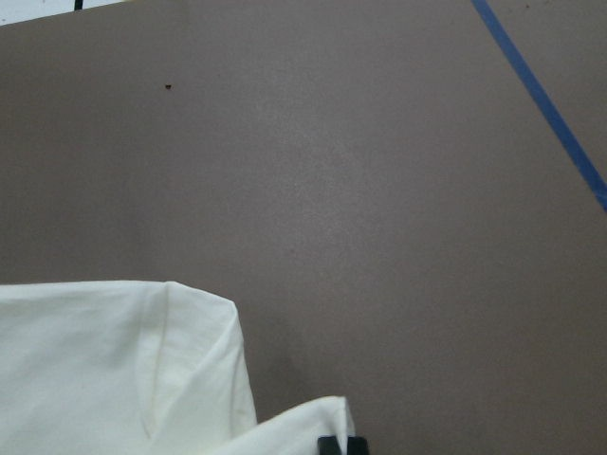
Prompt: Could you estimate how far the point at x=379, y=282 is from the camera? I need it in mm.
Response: 219

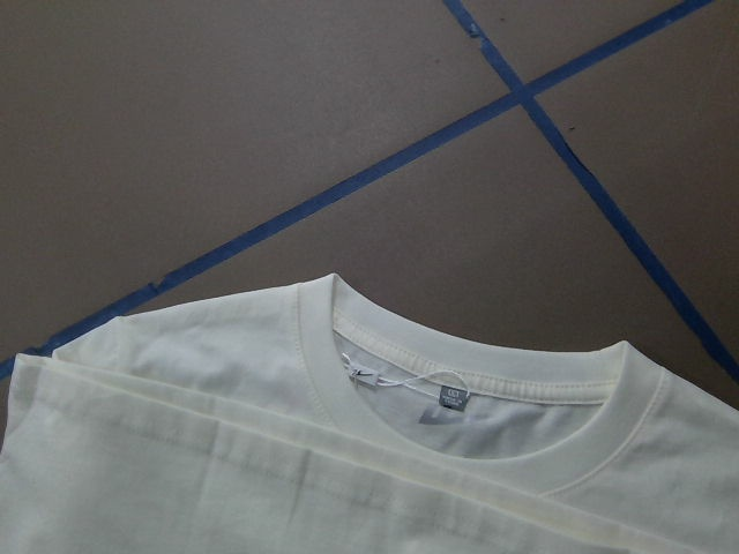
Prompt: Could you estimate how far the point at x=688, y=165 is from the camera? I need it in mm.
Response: 322

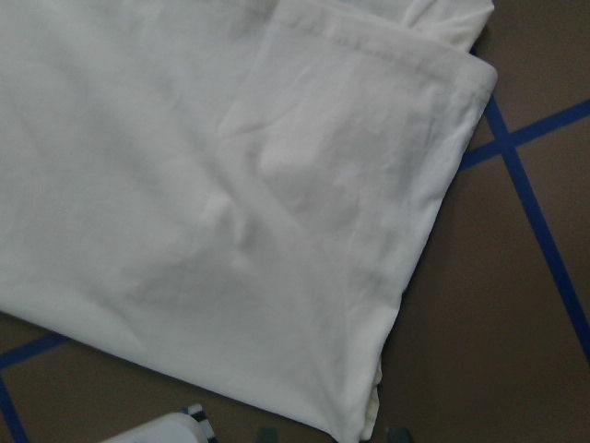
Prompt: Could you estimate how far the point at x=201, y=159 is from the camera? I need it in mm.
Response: 291

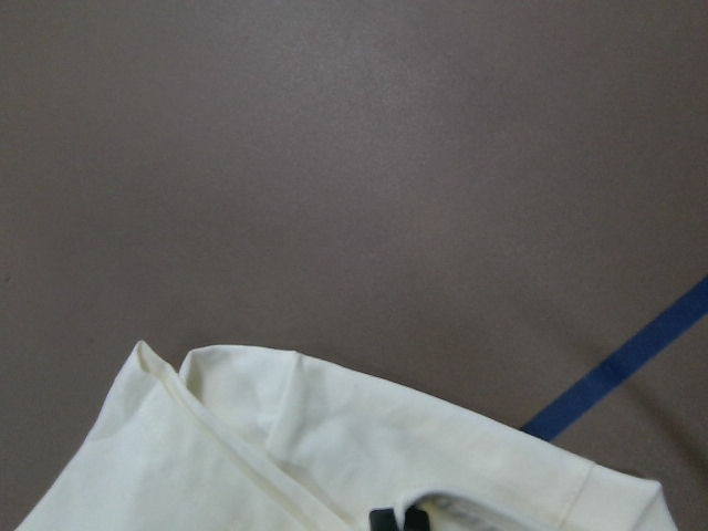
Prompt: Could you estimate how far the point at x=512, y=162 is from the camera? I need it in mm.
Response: 202

